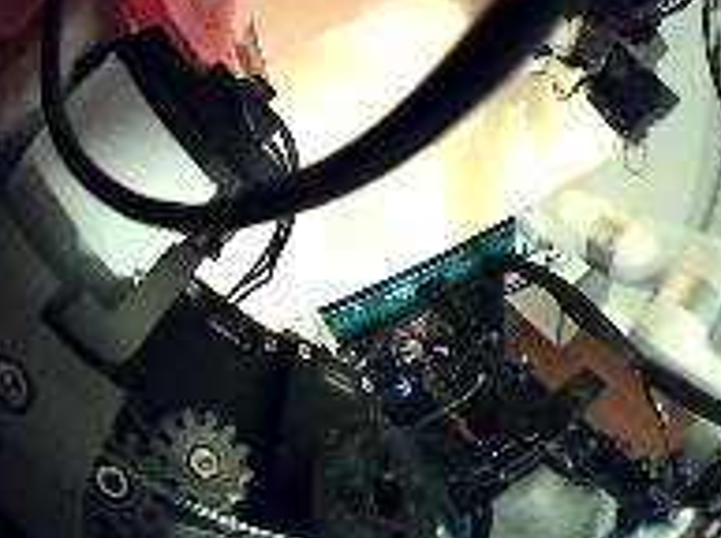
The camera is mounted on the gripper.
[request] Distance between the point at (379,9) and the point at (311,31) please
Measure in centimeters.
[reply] Around 6.1cm.
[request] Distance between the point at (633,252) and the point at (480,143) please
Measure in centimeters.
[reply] Around 23.8cm.
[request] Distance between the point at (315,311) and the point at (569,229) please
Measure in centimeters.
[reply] Around 35.9cm.
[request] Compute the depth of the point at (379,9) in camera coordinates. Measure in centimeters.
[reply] Around 16.0cm.
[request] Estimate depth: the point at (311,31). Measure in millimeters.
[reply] Around 161mm.
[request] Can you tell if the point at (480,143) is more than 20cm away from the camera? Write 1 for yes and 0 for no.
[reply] 1
